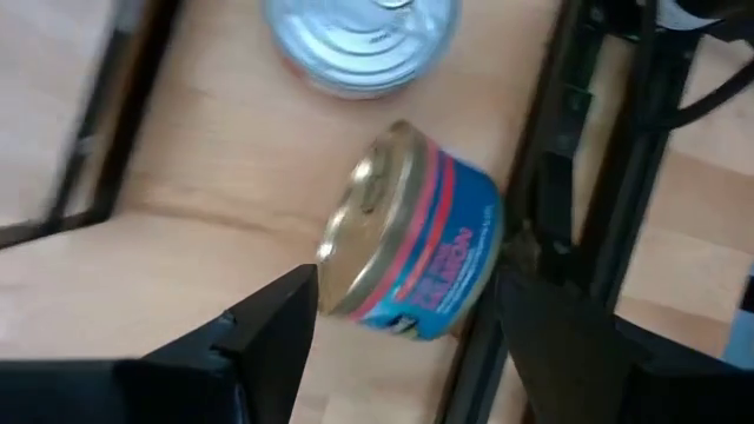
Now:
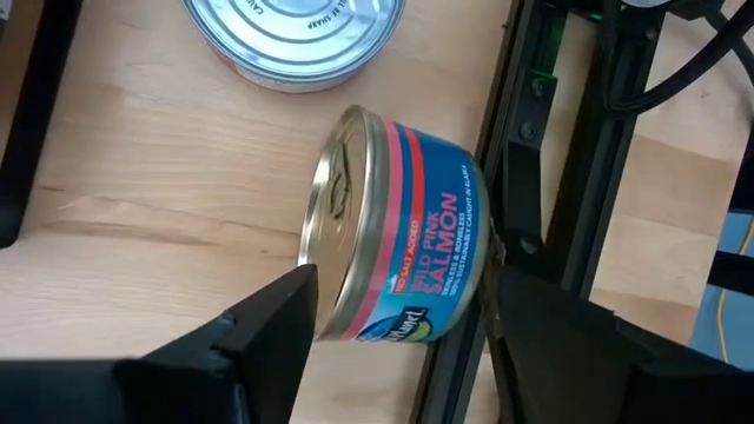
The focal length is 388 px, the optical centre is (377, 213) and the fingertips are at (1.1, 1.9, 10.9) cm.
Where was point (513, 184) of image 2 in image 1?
[548, 188]
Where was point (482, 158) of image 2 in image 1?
[520, 161]
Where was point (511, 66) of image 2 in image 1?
[551, 81]
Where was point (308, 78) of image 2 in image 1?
[365, 87]
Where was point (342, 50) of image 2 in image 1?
[397, 63]
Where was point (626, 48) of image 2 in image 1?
[662, 67]
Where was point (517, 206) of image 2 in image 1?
[552, 210]
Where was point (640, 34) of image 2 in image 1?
[676, 55]
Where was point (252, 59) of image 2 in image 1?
[319, 69]
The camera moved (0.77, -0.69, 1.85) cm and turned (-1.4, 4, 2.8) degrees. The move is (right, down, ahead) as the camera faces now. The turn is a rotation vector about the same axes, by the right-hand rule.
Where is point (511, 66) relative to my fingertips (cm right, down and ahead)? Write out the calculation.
In image 1: (551, 81)
Lens distortion: small
Corrected for the turn = (551, 81) rotated by (1.4, -4, -2.8) degrees = (514, 67)
Shift in x = 514 - 511 = 3 px, too small to triangulate
Depth ≈ 18.6 cm
Right of the camera = (x - centre x) * depth / focal length = (511 - 377) * 18.6 / 388 = 6.4 cm
Down from the camera = (y - centre y) * depth / focal length = (66 - 213) * 18.6 / 388 = -7.0 cm
Offset = (right, down, depth) - fingertips = (6.4, -7.0, 18.6) - (1.1, 1.9, 10.9) = (5.3, -8.9, 7.7) cm
Would closing now pinch that exact spot? no
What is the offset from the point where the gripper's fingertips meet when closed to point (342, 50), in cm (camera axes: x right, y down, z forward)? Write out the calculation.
In image 1: (397, 63)
Lens distortion: small
Corrected for the turn = (397, 63) rotated by (1.4, -4, -2.8) degrees = (362, 52)
Shift in x = 362 - 342 = 20 px
Pixels from centre = 362 - 377 = -15 px
Depth = (focal length * move right - pixels from centre * move ahead) / shift = (388 * 0.77 - (-15) * 1.85) / 20 = (298.76 - (-27.75)) / 20 = 326.51 / 20 = 16.3 cm
Right of the camera = (x - centre x) * depth / focal length = (342 - 377) * 16.3 / 388 = -1.5 cm
Down from the camera = (y - centre y) * depth / focal length = (50 - 213) * 16.3 / 388 = -6.8 cm
Offset = (right, down, depth) - fingertips = (-1.5, -6.8, 16.3) - (1.1, 1.9, 10.9) = (-2.6, -8.7, 5.4) cm
Would closing now pinch that exact spot? no
